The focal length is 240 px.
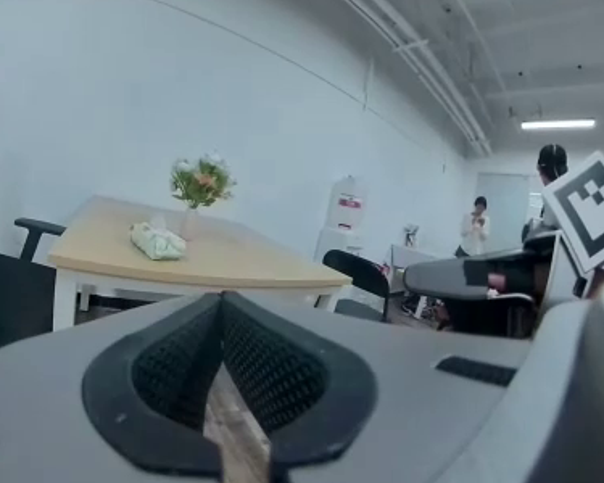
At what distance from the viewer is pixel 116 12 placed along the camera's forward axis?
0.730 meters

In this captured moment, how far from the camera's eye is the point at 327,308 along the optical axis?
101.1 cm

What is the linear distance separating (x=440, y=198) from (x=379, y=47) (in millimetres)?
2658

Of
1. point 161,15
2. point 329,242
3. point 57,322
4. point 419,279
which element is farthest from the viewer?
point 329,242

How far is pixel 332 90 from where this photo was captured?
198.7 centimetres

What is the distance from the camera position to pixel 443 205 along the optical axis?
4264 mm

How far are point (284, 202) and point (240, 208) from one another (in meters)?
0.388

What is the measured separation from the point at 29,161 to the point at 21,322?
3.301 feet

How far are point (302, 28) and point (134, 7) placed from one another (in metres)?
1.401

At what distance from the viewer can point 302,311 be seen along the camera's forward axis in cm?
10.6

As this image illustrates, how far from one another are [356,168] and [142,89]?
203.1 cm

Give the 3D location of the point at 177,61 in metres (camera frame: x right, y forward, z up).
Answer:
(-0.715, 1.092, 1.108)

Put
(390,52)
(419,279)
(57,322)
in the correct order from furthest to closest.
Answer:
(390,52) > (57,322) > (419,279)

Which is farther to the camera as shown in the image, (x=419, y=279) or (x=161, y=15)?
(x=161, y=15)

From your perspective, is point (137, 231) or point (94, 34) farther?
point (94, 34)

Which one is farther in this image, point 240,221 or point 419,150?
point 419,150

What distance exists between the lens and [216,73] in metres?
1.278

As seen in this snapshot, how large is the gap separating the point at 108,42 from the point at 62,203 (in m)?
1.032

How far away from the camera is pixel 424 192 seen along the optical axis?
11.795 feet

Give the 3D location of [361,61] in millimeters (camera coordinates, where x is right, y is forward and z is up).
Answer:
(747, 2182, 1801)

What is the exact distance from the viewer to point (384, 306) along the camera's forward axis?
1.368 m

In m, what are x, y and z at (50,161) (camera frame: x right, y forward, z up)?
(-1.341, 0.807, 0.367)

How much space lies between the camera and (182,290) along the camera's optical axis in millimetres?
581
